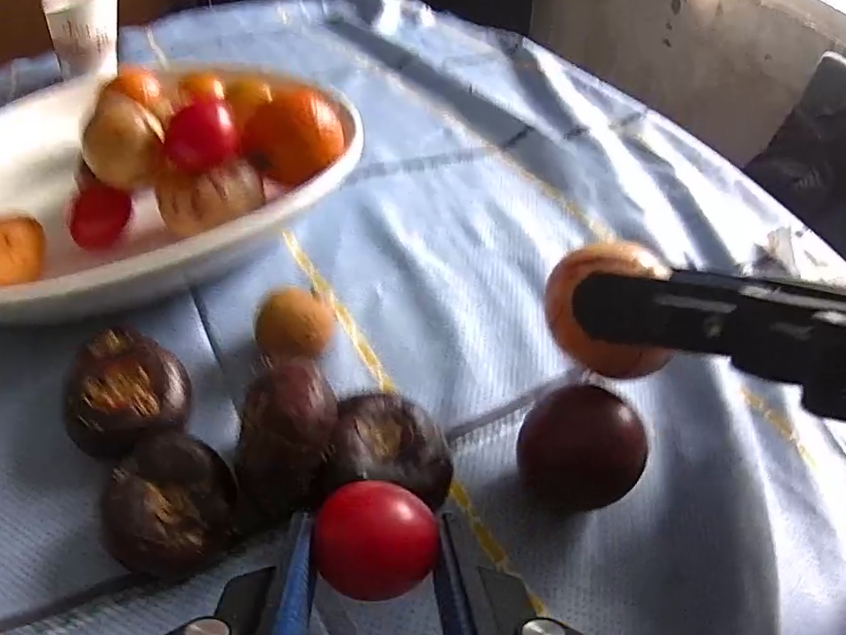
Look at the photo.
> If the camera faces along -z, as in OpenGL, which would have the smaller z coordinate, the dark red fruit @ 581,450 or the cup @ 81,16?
the cup
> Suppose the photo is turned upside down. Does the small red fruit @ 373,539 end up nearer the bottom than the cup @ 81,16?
no
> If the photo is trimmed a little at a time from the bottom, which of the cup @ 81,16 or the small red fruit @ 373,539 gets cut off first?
the small red fruit
